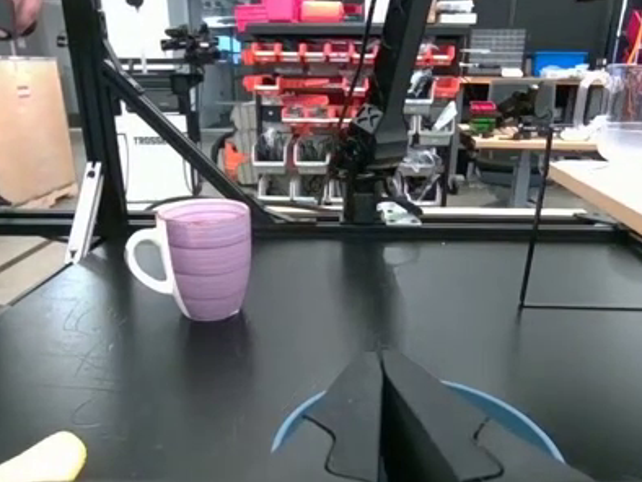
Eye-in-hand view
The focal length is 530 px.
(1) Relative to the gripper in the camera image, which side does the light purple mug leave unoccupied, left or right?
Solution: right
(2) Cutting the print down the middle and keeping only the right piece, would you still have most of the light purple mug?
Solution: no
